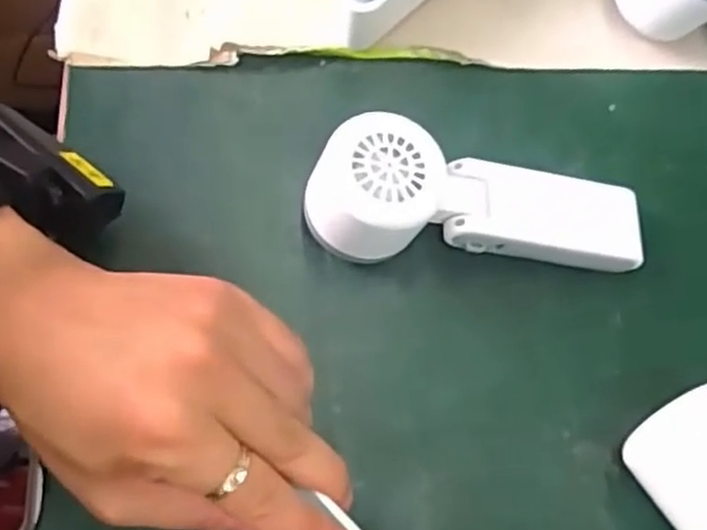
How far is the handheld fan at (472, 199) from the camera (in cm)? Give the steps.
Edges: (306, 184), (636, 197)
True size ≈ 16.1 cm
Size in the image = √((636 − 306)² + (197 − 184)²) = 330 px
Focal length ≈ 740 px
Depth = focal length × true size ÷ size in the image = 740 × 16.1 ÷ 330 = 36.1 cm
